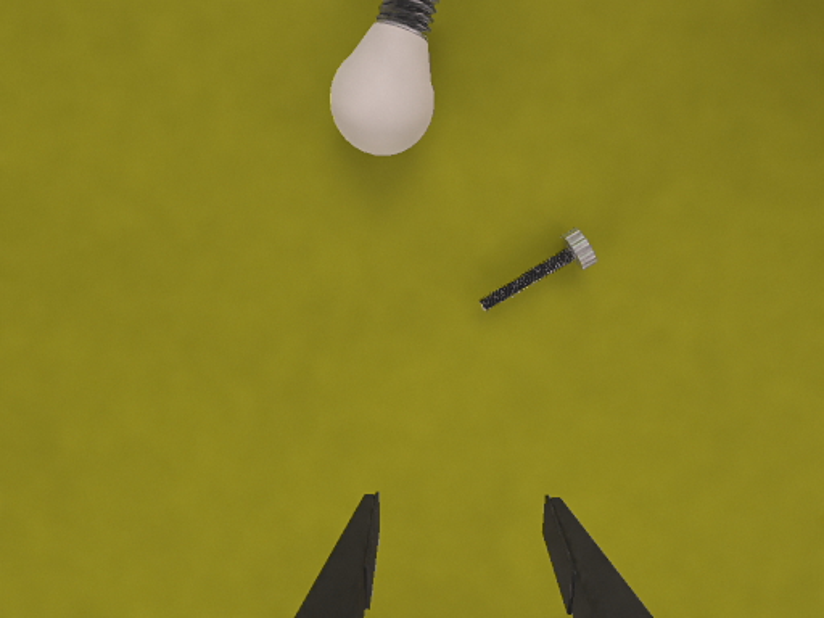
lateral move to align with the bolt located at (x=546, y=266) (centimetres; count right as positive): 3.2
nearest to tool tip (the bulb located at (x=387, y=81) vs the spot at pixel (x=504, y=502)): spot at pixel (x=504, y=502)
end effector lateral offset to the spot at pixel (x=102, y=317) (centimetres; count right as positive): -13.2
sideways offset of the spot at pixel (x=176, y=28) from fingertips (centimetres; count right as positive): -9.2
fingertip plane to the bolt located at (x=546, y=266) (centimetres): 6.3
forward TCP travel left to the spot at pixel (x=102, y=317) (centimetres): 7.0
